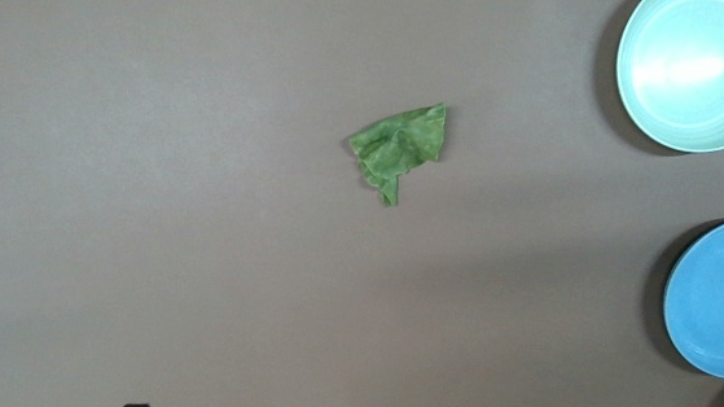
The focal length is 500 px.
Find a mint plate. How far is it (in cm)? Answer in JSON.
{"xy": [687, 56], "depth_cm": 56.0}
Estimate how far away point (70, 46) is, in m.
0.573
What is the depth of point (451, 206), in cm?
60.0
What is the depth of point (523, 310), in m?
0.620
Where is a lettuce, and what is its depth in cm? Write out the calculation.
Position in the image: (400, 148)
Edge pixels: (362, 176), (444, 128)
Apparent size = √((444 - 362)² + (176 - 128)²) = 95 px
Physical size ≈ 10.5 cm
Distance = focal length × physical size / apparent size = 500 × 10.5 / 95 = 55.3 cm
